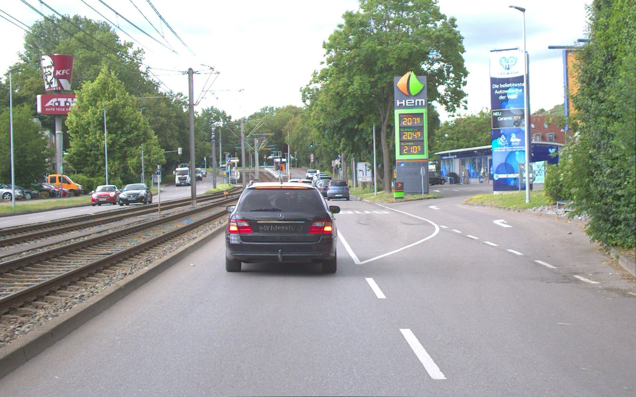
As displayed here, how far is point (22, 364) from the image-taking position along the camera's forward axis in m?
8.91

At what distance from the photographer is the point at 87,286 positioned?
1529 centimetres

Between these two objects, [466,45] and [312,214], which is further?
[466,45]

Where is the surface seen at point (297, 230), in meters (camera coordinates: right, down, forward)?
(-0.28, 0.53, 16.94)

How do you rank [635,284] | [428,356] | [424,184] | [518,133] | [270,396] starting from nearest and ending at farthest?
[270,396] → [428,356] → [635,284] → [518,133] → [424,184]

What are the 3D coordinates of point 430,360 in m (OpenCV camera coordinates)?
(0.97, 1.40, 9.65)

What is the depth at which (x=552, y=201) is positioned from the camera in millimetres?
44222

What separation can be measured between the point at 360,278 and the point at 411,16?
56.6 m

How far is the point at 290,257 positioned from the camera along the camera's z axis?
54.9ft

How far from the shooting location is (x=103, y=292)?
14.0 meters

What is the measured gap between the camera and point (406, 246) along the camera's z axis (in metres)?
25.5

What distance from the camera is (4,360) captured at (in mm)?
8701

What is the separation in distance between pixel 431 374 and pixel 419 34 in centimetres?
6676

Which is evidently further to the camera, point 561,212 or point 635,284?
point 561,212

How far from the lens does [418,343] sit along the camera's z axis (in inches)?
418

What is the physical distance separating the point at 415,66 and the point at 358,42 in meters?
4.29

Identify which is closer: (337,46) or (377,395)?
(377,395)

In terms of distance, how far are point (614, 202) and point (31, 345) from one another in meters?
14.3

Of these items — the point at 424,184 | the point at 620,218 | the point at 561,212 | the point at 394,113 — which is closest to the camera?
the point at 620,218

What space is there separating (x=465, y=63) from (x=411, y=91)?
5.20 m

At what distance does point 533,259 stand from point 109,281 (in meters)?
9.15

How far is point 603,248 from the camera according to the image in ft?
77.2

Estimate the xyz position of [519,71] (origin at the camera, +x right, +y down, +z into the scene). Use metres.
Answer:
(10.59, -6.35, 59.12)
